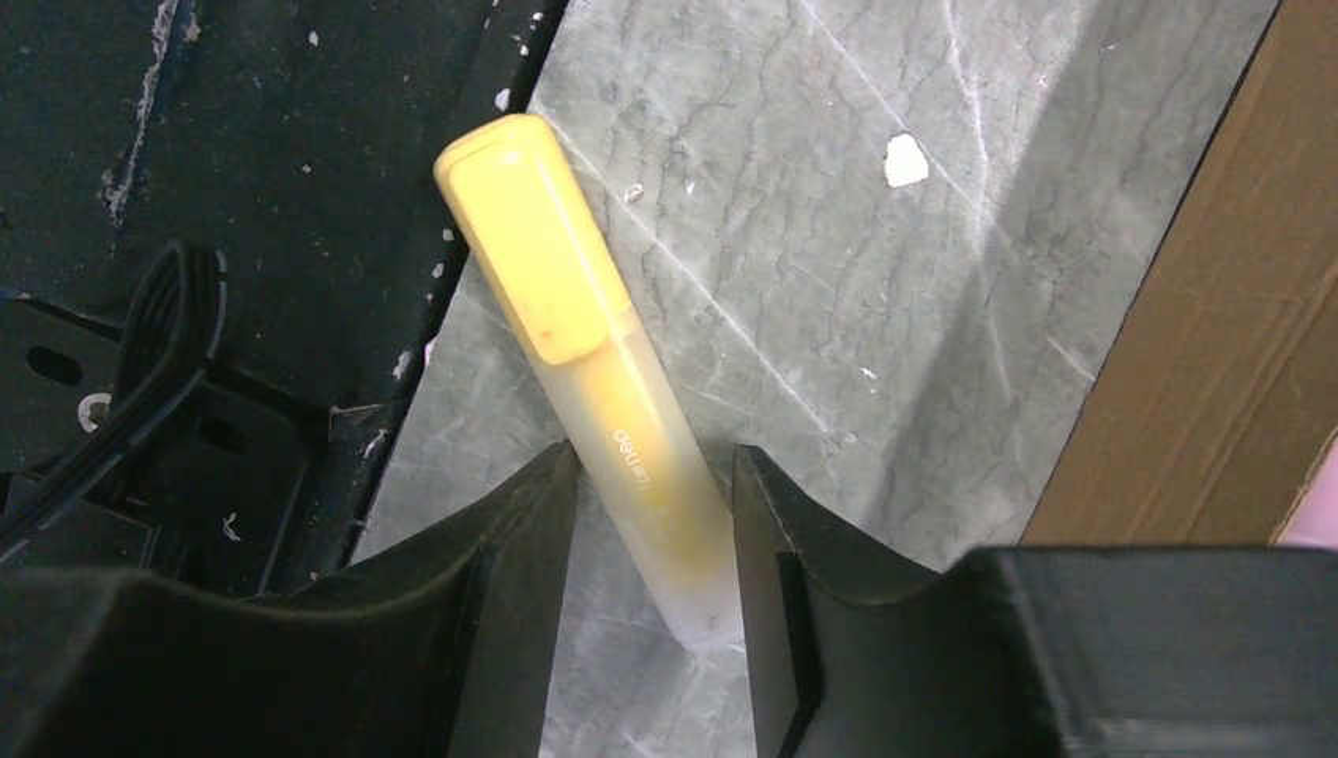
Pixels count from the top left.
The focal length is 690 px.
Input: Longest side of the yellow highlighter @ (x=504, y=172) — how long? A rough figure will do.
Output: 12 centimetres
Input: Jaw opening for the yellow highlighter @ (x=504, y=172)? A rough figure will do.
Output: 2 centimetres
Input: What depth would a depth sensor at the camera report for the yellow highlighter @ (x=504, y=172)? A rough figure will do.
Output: 12 centimetres
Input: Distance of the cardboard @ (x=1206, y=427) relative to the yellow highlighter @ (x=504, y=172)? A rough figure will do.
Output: 13 centimetres
